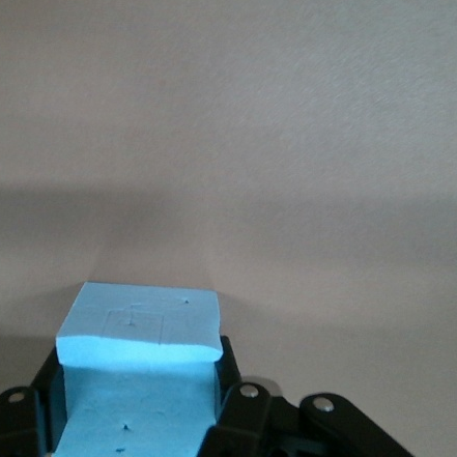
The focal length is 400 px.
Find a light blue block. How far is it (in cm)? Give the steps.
Location: (140, 348)
Edge pixels: (64, 369), (213, 371)
Span in pixels = √((213 - 64)² + (371 - 369)²) = 149 px
Physical span ≈ 5.0 cm
Distance from the camera = focal length × physical span / span in pixels = 400 × 5.0 / 149 = 13.4 cm
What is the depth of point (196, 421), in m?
0.13
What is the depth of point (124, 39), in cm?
17.2
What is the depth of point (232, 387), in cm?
11.8
